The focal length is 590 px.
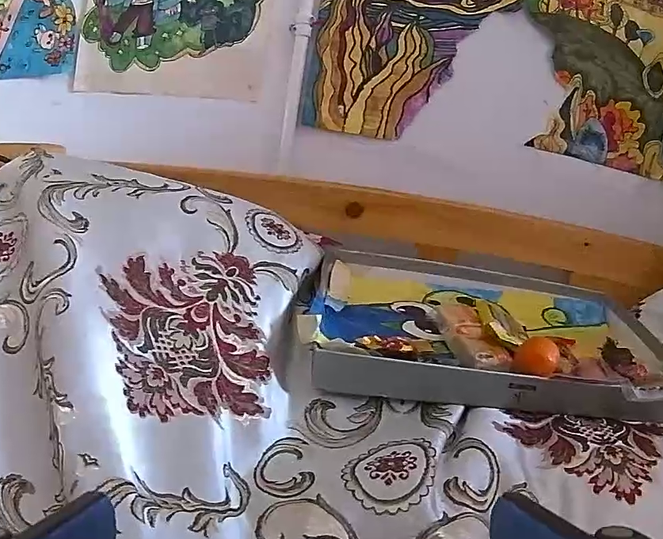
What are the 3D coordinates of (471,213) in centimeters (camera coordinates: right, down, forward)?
(16.4, -6.8, 67.6)

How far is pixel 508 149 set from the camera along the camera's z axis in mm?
728

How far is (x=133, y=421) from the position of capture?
35.5 cm

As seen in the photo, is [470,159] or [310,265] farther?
[470,159]

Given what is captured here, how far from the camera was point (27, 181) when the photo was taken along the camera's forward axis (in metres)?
0.487

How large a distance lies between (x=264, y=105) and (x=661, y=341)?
0.543 m

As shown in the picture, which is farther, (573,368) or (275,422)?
(573,368)

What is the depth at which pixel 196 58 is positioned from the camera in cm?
72.1

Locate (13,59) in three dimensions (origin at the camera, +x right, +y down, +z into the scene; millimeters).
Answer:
(-452, -322, 727)

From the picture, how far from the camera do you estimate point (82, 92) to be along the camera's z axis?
731 millimetres

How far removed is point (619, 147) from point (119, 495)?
0.727 m

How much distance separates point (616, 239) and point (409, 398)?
0.388m

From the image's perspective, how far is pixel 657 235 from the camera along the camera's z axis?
73.3 centimetres

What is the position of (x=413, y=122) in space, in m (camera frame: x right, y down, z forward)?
(0.104, -0.188, 0.727)

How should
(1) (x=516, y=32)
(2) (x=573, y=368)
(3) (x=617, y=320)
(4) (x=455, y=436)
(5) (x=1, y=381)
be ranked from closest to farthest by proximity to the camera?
(5) (x=1, y=381)
(4) (x=455, y=436)
(2) (x=573, y=368)
(3) (x=617, y=320)
(1) (x=516, y=32)

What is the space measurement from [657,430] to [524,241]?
0.297 meters

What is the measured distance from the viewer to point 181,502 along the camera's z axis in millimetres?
323

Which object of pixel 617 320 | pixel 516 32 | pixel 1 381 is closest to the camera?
pixel 1 381

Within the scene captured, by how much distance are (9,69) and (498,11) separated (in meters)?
0.676

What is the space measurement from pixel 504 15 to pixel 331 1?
0.222 meters

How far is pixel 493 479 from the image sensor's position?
0.379 metres

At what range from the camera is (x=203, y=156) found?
74.2 centimetres

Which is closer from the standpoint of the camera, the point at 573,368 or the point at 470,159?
the point at 573,368
